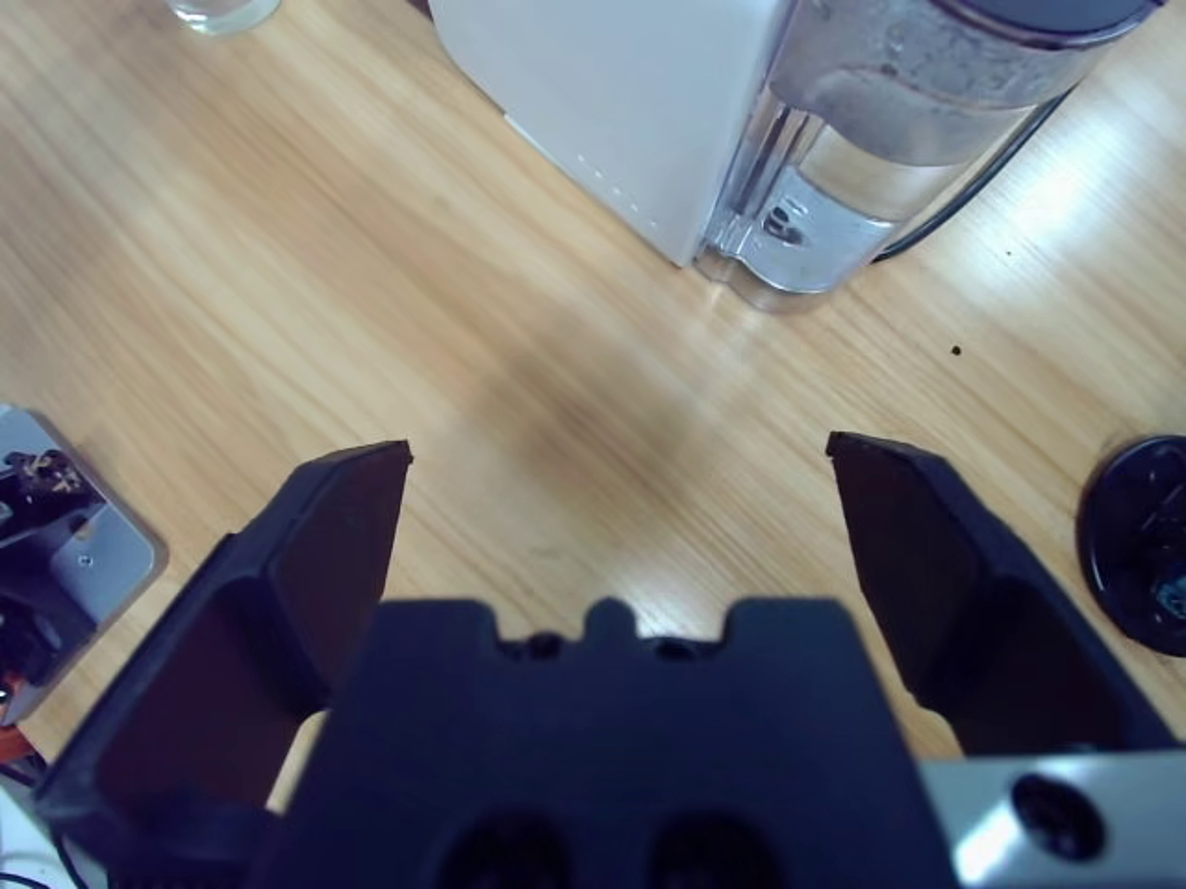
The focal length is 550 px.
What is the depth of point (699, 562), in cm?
26.4
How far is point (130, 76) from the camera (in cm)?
28.4
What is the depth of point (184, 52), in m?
0.287
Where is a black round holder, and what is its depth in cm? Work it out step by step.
Pixel: (1140, 565)
Endpoints: (1131, 443), (1131, 638)
Apparent size = 638 − 443 = 195 px
Real size ≈ 9.6 cm
Depth = focal length × real size ÷ apparent size = 550 × 9.6 ÷ 195 = 27.1 cm
